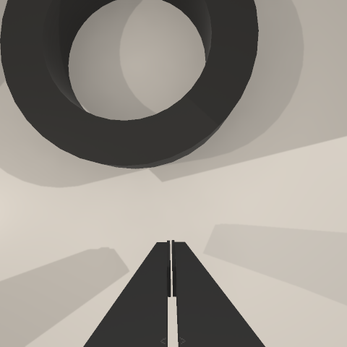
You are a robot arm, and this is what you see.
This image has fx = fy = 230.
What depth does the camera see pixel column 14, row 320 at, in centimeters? About 12.1 cm.
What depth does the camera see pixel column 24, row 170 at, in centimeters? About 12.3 cm.
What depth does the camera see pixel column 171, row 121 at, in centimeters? About 9.8 cm.
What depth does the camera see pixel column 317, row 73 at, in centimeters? About 12.1 cm.
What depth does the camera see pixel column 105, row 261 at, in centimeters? About 12.0 cm.
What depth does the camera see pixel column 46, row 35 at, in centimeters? About 10.4 cm.
